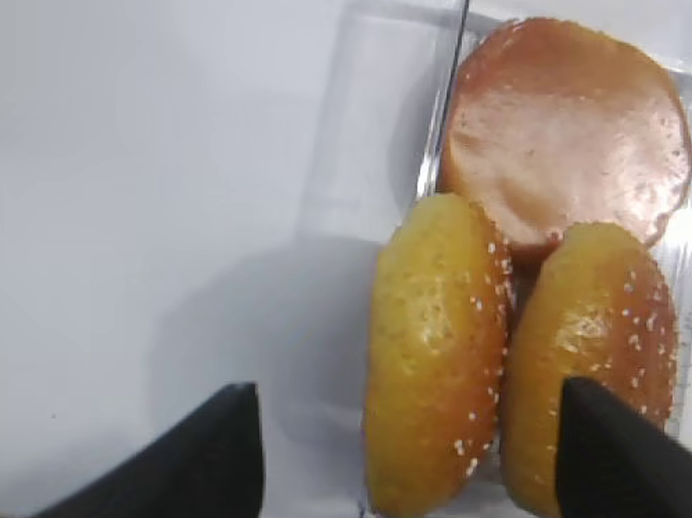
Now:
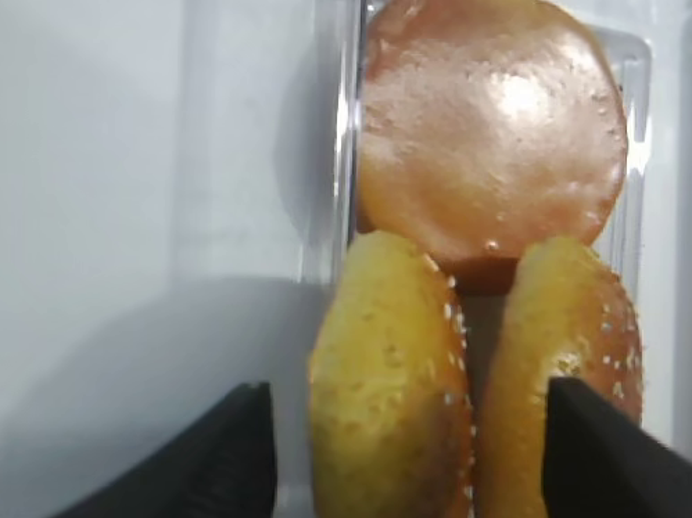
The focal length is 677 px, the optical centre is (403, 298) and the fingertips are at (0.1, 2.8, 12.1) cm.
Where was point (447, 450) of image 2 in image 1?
[475, 343]
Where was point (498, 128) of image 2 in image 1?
[572, 139]
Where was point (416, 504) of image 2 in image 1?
[443, 375]
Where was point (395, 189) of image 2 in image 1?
[476, 177]
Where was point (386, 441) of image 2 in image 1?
[423, 317]
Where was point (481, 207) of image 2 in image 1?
[550, 202]
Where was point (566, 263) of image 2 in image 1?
[604, 237]
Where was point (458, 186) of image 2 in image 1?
[531, 182]
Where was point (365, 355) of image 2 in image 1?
[417, 256]
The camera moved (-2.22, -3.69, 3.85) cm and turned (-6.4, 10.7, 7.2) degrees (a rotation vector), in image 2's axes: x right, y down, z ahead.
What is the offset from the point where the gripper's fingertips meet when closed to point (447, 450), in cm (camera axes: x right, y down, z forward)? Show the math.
Match in image 1: (475, 343)
Lens distortion: small
Without the rotation = (475, 343) rotated by (6.4, -10.7, -7.2) degrees = (349, 266)
Disparity in y = 266 - 450 = -184 px
Pixels from centre = 266 - 298 = -32 px
Depth = (focal length * move down - pixels from centre * move ahead) / disparity = (677 * (-3.69) - (-32) * 3.85) / (-184) = (-2498.13 - (-123.2)) / (-184) = -2374.93 / (-184) = 12.9 cm
Right of the camera = (x - centre x) * depth / focal length = (447 - 403) * 12.9 / 677 = 0.8 cm
Down from the camera = (y - centre y) * depth / focal length = (450 - 298) * 12.9 / 677 = 2.9 cm
From the fingertips = (right, down, depth) - fingertips = (0.8, 2.9, 12.9) - (0.1, 2.8, 12.1) = (0.7, 0.1, 0.8) cm
Between the fingers? maybe
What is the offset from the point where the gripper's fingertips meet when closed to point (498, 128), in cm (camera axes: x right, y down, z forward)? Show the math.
Match in image 1: (572, 139)
Lens distortion: small
Without the rotation = (572, 139) rotated by (6.4, -10.7, -7.2) degrees = (420, 50)
Disparity in x = 420 - 498 = -78 px
Pixels from centre = 420 - 403 = 17 px
Depth = (focal length * move right - pixels from centre * move ahead) / disparity = (677 * (-2.22) - 17 * 3.85) / (-78) = (-1502.94 - 65.45) / (-78) = -1568.39 / (-78) = 20.1 cm
Right of the camera = (x - centre x) * depth / focal length = (498 - 403) * 20.1 / 677 = 2.8 cm
Down from the camera = (y - centre y) * depth / focal length = (128 - 298) * 20.1 / 677 = -5.0 cm
From the fingertips = (right, down, depth) - fingertips = (2.8, -5.0, 20.1) - (0.1, 2.8, 12.1) = (2.7, -7.8, 8.0) cm
Between the fingers? no
